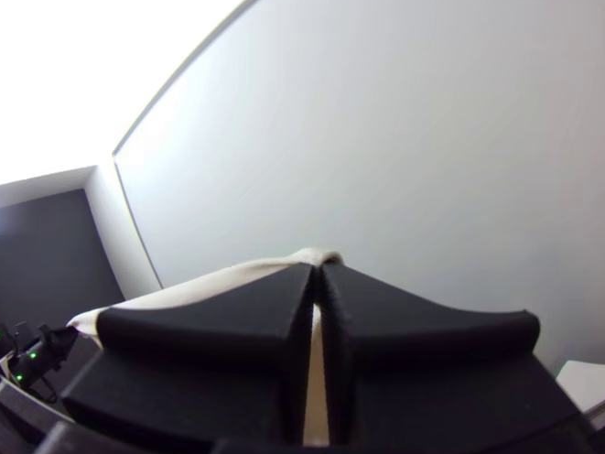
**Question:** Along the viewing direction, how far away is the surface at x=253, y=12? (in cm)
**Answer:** 65.6

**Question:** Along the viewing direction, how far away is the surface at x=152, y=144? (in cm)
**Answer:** 97.8

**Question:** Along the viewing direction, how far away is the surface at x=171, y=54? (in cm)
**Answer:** 81.3

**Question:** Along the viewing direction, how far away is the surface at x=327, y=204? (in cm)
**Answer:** 71.1

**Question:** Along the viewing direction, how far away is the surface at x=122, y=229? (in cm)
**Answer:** 125.1

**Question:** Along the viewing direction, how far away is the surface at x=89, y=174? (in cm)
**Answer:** 135.8

